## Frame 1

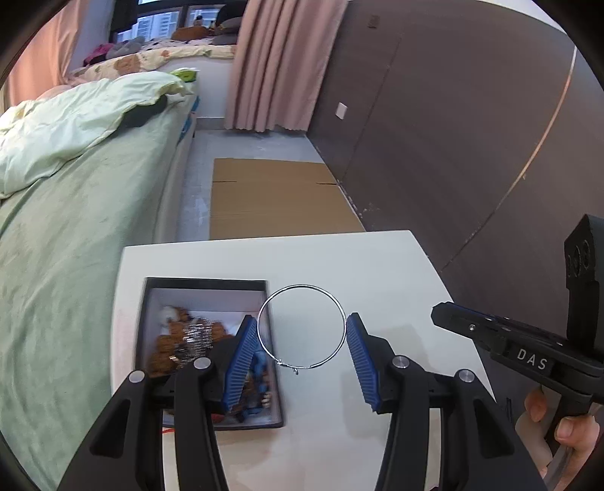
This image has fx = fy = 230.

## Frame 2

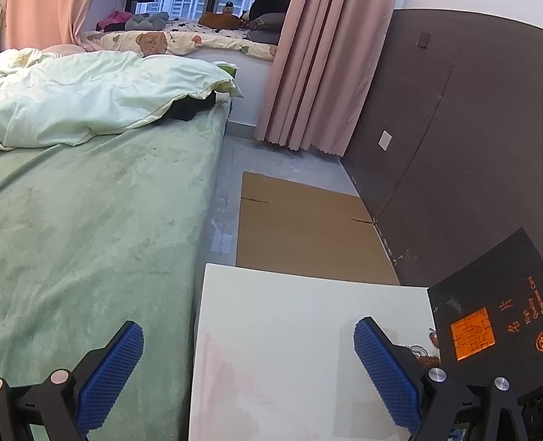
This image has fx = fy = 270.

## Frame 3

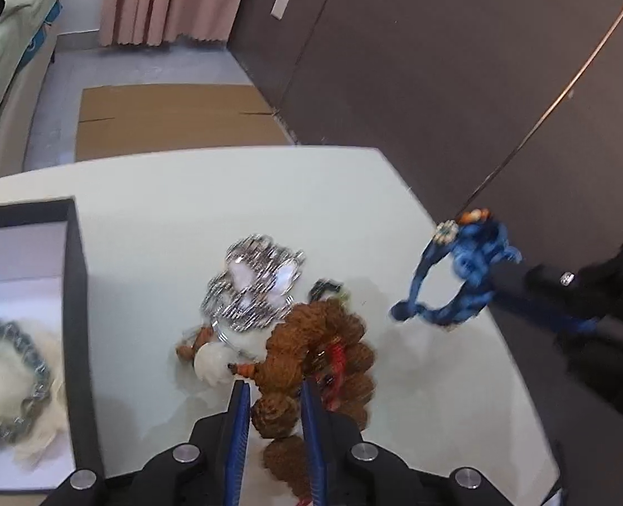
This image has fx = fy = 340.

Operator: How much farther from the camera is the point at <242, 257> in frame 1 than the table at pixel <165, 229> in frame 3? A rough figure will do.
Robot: 7 cm
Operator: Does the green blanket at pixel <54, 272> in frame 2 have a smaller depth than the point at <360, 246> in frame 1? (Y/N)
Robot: Y
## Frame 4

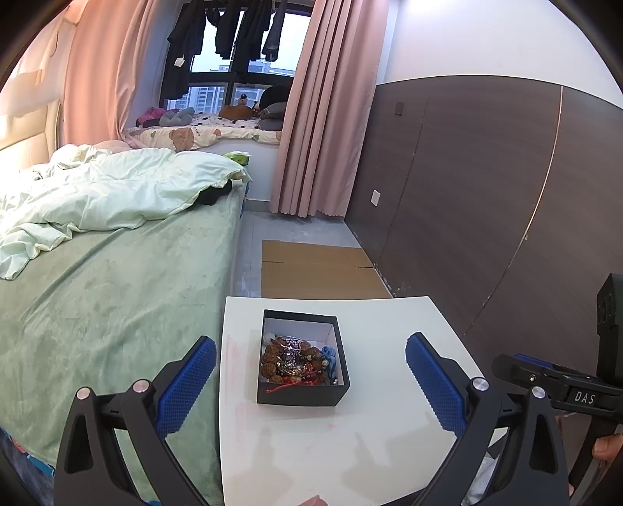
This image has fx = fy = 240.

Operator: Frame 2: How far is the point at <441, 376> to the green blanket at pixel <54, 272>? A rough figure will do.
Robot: Approximately 33 cm
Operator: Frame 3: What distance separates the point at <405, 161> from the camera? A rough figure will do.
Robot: Approximately 76 cm
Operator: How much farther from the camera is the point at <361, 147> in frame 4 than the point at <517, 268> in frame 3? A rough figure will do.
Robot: 147 cm
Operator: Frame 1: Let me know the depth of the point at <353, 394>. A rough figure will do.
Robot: Approximately 20 cm
